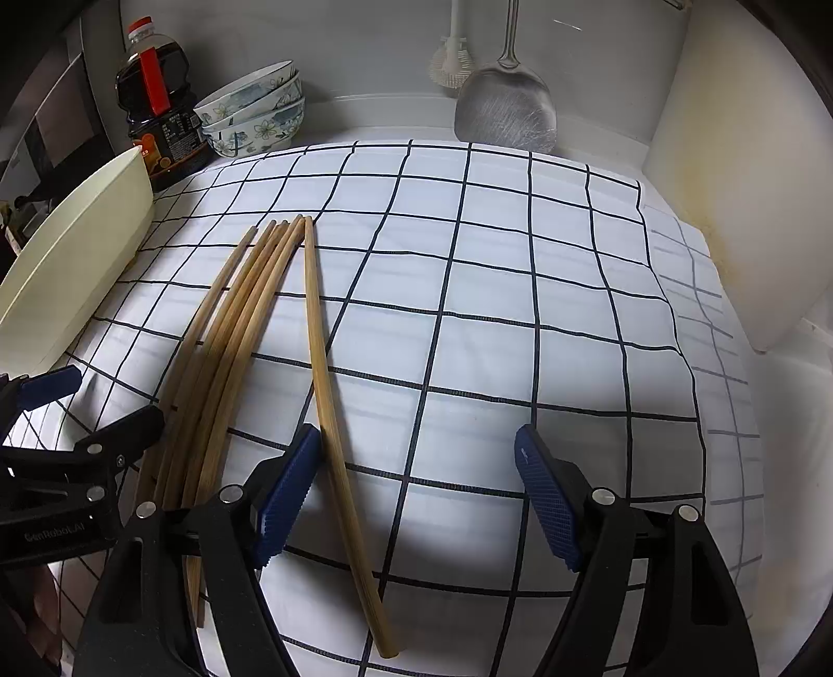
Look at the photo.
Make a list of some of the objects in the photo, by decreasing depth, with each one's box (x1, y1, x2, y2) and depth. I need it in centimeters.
1. floral ceramic bowl: [206, 98, 305, 158]; 22.8 cm
2. floral ceramic bowl: [203, 72, 302, 134]; 21.5 cm
3. metal spatula: [455, 0, 556, 153]; 20.3 cm
4. wooden chopstick: [183, 216, 304, 619]; 13.0 cm
5. wooden chopstick: [154, 221, 280, 509]; 12.8 cm
6. wooden chopstick: [304, 217, 398, 658]; 8.2 cm

